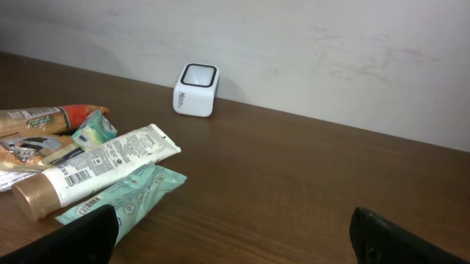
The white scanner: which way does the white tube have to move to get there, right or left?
Right.
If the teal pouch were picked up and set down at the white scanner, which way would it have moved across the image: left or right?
Right.
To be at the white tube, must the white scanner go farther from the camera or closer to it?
Closer.
